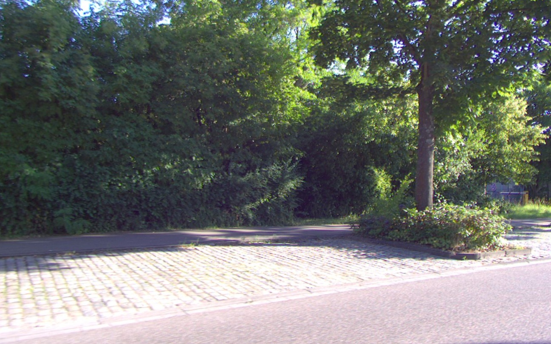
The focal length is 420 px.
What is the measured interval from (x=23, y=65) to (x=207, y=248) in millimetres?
6794

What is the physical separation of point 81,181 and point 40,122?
1.75 meters

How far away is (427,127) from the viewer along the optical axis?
1182 cm

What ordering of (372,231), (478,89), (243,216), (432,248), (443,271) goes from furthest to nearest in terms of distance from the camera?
(243,216)
(372,231)
(478,89)
(432,248)
(443,271)

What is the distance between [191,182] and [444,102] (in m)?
7.39

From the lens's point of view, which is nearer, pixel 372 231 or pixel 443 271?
pixel 443 271

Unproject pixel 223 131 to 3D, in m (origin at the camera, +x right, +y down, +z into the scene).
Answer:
(-1.90, -1.39, 14.97)

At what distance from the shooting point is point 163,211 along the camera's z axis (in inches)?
488

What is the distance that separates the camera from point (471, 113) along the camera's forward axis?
1179 centimetres

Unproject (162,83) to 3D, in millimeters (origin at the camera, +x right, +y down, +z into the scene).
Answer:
(-3437, -2578, 12477)

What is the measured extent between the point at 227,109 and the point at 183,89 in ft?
7.26

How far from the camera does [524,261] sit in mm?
9624

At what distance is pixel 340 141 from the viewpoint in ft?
58.1

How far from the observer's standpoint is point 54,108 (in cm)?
1009

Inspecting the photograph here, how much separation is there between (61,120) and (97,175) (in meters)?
1.67

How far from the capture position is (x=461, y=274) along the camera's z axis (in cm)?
787

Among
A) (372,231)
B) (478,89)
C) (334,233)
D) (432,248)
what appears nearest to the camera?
(432,248)

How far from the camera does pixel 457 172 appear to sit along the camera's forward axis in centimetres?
2336

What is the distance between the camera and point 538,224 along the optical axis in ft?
60.2

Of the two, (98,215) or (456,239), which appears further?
(98,215)

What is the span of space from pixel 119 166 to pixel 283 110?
21.6 ft

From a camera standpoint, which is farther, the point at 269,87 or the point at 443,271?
the point at 269,87

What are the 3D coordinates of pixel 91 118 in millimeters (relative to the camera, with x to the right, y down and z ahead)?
(-5317, -1479, 11753)
